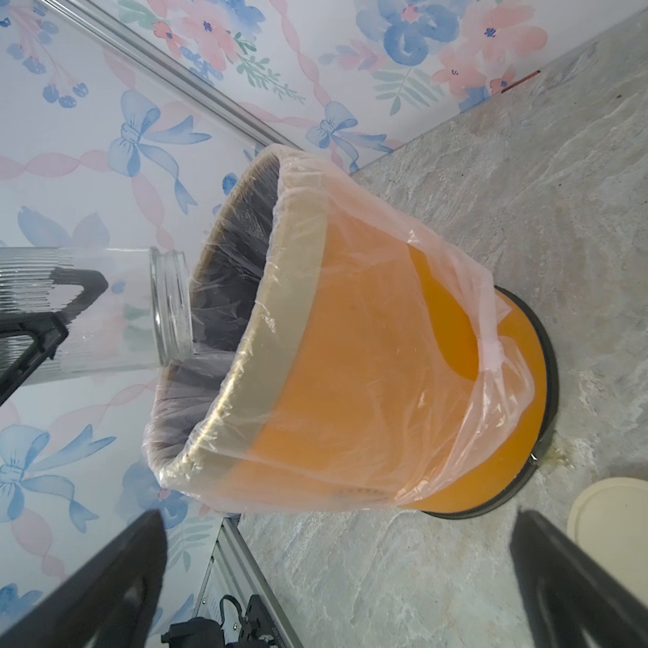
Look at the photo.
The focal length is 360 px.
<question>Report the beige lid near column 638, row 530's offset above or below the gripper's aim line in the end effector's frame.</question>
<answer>down 0.129 m</answer>
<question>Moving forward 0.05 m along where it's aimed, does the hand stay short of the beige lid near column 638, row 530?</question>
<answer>yes</answer>
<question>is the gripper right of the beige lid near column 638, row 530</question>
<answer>no</answer>
